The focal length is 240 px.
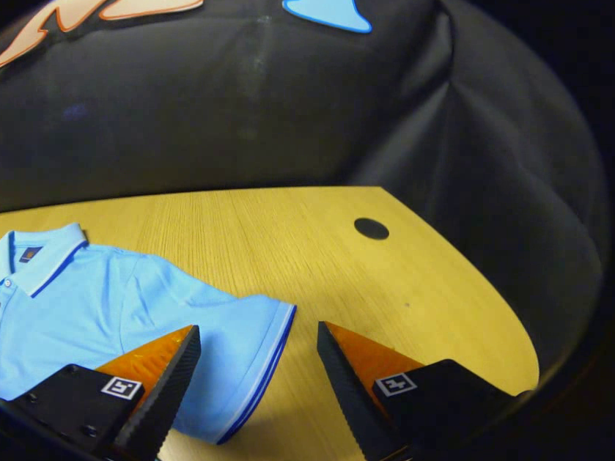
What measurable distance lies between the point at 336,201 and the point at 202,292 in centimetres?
27.5

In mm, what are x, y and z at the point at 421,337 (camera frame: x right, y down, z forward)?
(123, 122, 197)

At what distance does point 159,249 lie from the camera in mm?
215

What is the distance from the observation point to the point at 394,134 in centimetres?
46.4

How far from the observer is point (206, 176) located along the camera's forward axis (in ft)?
1.066

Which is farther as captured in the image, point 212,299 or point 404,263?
point 404,263

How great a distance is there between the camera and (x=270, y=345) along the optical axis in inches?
6.10

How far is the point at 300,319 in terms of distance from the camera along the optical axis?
19.3cm

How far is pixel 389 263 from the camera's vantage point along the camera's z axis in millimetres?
284

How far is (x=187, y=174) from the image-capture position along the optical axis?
0.307m

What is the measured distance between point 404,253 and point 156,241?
1.046 ft

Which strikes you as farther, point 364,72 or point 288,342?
point 364,72

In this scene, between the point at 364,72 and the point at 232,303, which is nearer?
the point at 232,303

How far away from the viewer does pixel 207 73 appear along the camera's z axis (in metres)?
0.218

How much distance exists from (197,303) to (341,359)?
0.134 m

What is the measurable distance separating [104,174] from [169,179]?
106 millimetres

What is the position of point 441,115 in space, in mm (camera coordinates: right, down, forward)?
(393, -346, 495)
